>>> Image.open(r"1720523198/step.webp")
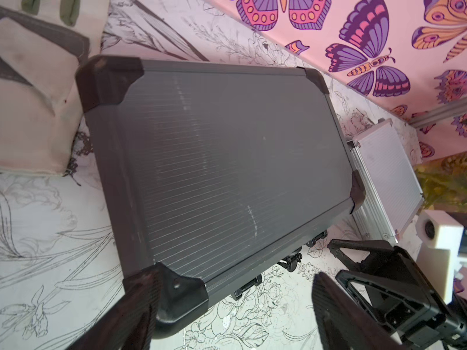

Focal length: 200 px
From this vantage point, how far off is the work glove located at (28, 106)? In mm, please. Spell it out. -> Two hundred three millimetres
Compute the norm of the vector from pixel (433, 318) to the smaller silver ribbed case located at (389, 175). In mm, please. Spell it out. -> Two hundred eighty-seven millimetres
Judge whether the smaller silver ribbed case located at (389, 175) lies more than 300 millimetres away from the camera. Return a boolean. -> True
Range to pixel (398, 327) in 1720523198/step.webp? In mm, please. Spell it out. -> Two hundred six millimetres
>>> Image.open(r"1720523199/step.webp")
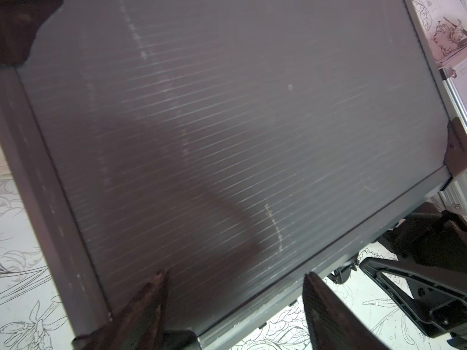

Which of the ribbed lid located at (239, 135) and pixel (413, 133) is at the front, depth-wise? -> The ribbed lid located at (239, 135)
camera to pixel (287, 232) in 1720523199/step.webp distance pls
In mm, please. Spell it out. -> One hundred twenty-one millimetres
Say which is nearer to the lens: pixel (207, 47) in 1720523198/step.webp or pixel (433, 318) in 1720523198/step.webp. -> Pixel (433, 318) in 1720523198/step.webp
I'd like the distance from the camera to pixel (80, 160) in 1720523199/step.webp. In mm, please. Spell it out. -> Ninety-six millimetres
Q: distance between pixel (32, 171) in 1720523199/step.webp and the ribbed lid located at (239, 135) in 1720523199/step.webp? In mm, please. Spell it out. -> One hundred millimetres
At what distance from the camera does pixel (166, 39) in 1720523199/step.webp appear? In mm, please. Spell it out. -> One hundred eleven millimetres
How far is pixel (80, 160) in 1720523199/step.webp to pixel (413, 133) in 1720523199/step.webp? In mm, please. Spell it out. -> Two hundred thirty-one millimetres
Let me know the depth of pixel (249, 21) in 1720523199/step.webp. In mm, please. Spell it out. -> One hundred twenty-five millimetres
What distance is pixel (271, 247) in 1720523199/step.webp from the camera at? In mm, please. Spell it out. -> One hundred seventeen millimetres
